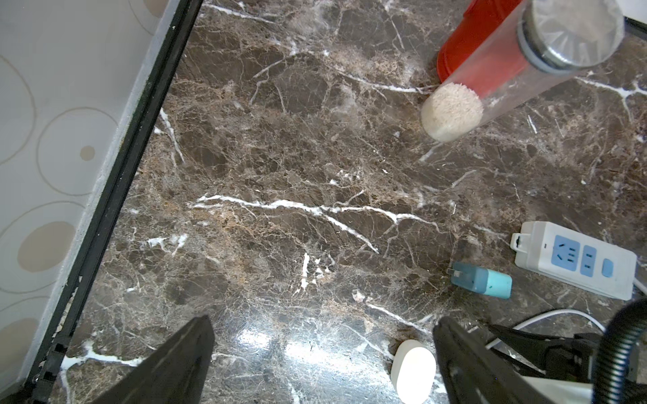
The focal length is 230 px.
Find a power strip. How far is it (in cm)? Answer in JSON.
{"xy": [574, 258], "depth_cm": 27.4}
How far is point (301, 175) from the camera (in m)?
0.285
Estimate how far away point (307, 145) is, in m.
0.289
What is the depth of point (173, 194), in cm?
26.9
